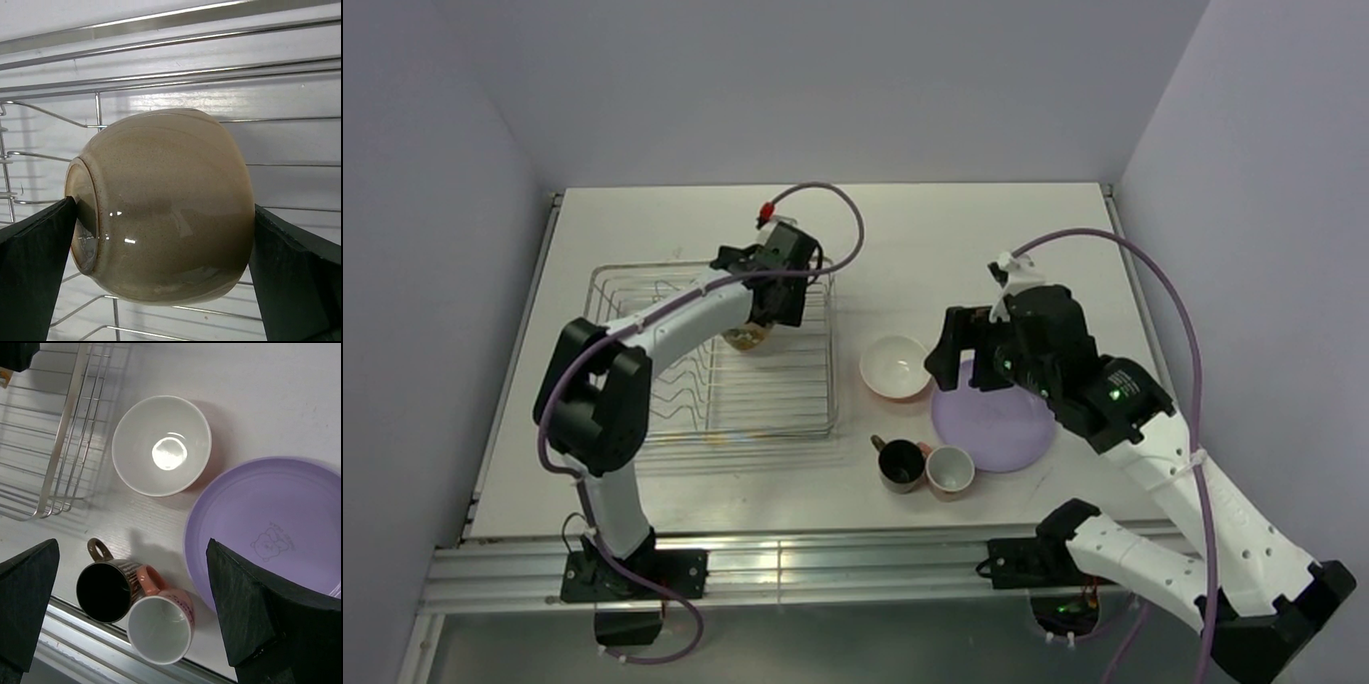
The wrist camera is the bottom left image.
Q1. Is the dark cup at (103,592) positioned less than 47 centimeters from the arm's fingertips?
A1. Yes.

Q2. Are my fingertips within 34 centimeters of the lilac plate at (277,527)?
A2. Yes.

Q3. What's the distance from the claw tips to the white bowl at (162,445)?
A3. 25.0 centimeters.

